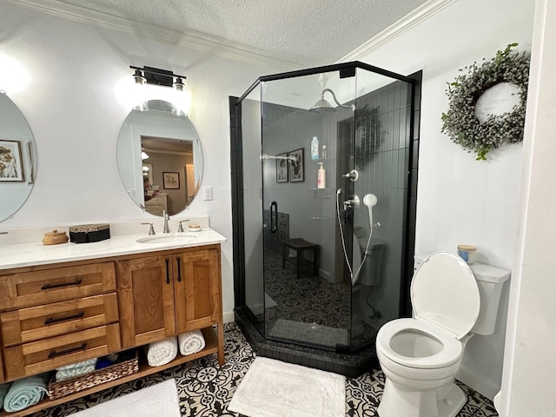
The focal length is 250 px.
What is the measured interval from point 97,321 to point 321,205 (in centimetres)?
171

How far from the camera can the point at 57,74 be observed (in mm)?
1747

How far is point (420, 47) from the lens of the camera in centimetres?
188

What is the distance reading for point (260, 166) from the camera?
2.15 m

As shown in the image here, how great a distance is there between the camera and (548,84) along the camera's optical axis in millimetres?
333

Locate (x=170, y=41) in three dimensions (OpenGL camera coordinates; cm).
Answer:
(-88, 137, -205)

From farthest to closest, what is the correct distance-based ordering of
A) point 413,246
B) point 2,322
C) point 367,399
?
point 413,246 → point 367,399 → point 2,322

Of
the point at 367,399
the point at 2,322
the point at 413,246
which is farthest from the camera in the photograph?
the point at 413,246

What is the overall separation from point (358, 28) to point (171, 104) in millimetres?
1644

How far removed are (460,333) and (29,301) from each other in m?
2.40

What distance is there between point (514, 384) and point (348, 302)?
5.39ft

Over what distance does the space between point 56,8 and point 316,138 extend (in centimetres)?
202

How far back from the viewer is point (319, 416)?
57.6 inches

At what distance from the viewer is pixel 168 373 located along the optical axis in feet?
5.93

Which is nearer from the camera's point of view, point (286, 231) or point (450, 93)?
point (450, 93)

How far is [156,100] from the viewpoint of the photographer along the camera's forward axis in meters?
2.06

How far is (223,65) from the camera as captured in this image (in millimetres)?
2273

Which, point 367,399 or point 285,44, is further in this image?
point 285,44

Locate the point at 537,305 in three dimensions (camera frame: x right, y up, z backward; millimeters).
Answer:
(371, -139, -358)

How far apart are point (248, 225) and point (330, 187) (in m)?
0.87

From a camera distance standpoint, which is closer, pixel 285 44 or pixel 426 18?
pixel 426 18

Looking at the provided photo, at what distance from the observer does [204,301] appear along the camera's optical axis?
5.88 feet

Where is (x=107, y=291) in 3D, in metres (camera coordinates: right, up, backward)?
(-1.02, -0.49, -1.49)
